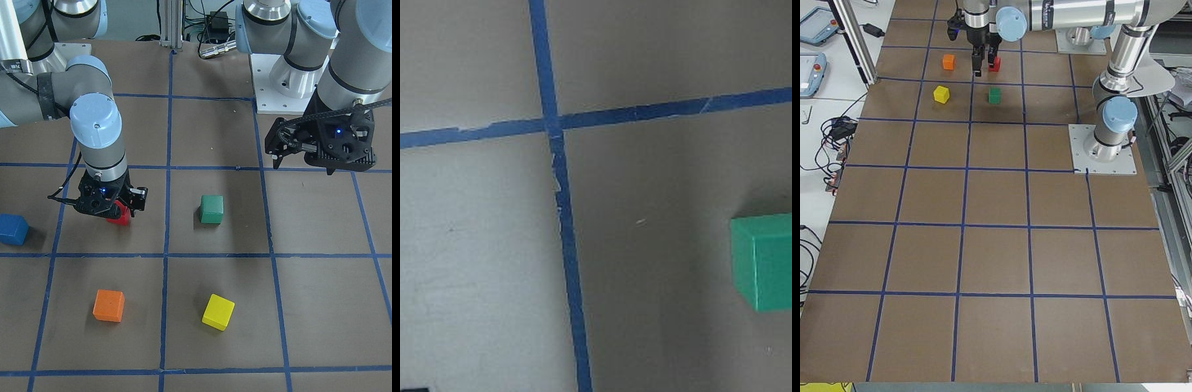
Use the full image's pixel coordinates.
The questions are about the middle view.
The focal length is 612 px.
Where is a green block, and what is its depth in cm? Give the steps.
Location: (780, 262)
Endpoints: (778, 214), (785, 310)
Span in pixels = sqrt((785 - 778)^2 + (310 - 214)^2) = 96 px
Real span ≈ 6.5 cm
Distance from the camera = focal length * real span / span in pixels = 612 * 6.5 / 96 = 41.4 cm
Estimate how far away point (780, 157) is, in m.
0.418
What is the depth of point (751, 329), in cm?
43.9
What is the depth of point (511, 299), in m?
0.431
